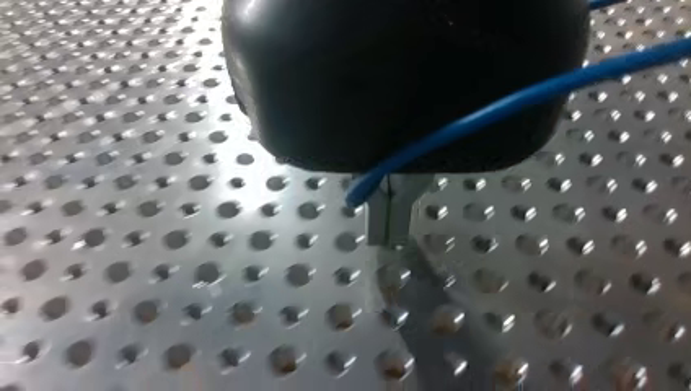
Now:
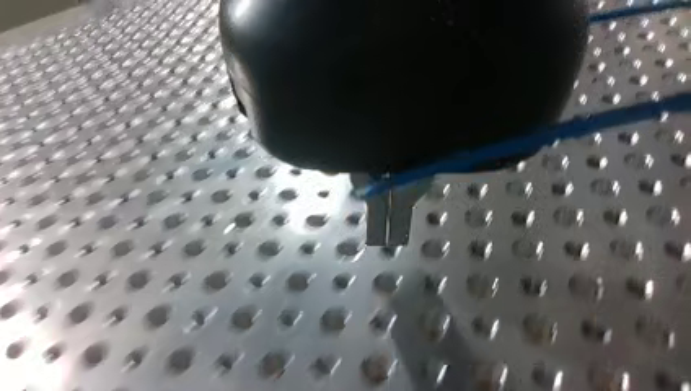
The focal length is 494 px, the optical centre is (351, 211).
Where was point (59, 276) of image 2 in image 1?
out of view
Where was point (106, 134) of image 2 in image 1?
out of view
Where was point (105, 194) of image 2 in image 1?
out of view
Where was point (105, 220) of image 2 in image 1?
out of view
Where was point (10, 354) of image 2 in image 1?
out of view
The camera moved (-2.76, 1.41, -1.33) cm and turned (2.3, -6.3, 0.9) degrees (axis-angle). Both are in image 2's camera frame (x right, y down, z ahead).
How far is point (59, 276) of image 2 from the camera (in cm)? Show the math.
Match in image 1: out of view, so can't triangulate
Depth by eye ≈ 18.4 cm
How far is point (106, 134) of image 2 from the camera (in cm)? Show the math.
Match in image 1: out of view, so can't triangulate
Depth by eye ≈ 26.0 cm
